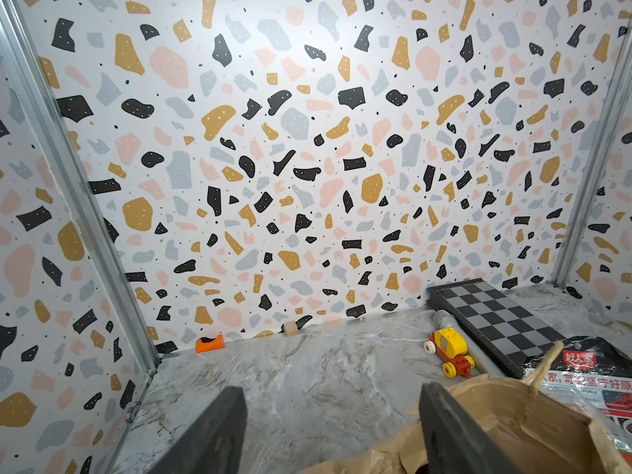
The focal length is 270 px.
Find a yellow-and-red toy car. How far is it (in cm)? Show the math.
Position in the image: (445, 343)
Edge pixels: (443, 360), (465, 341)
Span in pixels = √((465 − 443)² + (360 − 341)²) = 29 px
Physical span ≈ 6.3 cm
Distance = focal length × physical span / span in pixels = 270 × 6.3 / 29 = 58.7 cm
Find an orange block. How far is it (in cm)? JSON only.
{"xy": [208, 344], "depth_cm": 64.0}
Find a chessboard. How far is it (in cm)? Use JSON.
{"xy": [513, 336], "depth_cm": 58.1}
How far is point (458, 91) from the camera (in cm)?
59.0
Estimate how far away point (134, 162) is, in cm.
48.9
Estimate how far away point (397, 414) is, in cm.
48.5
